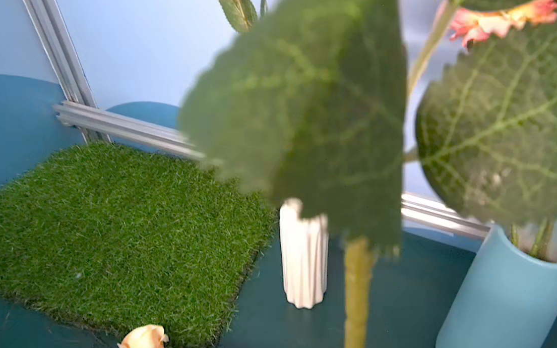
Operator: Need the closer of the surface at (26, 228) and the surface at (229, 327) to the camera.
Robot: surface at (229, 327)
Operator: The surface at (73, 240) and the surface at (137, 331): which of them is farther from the lens?
Robot: surface at (73, 240)
Operator: Who is nearer to the camera, the surface at (122, 113) or the surface at (45, 286)?
Robot: surface at (45, 286)
Operator: Tell me the distance from the viewpoint to the surface at (198, 264). Measure in meters. Number only.
Robot: 0.545
Operator: Estimate the true distance between the surface at (198, 264) and the surface at (137, 331). Measure in meters. Number only.
Robot: 0.136
Operator: distance the surface at (122, 113) and the surface at (26, 228)
Measure in meters. Number only.
Robot: 0.264
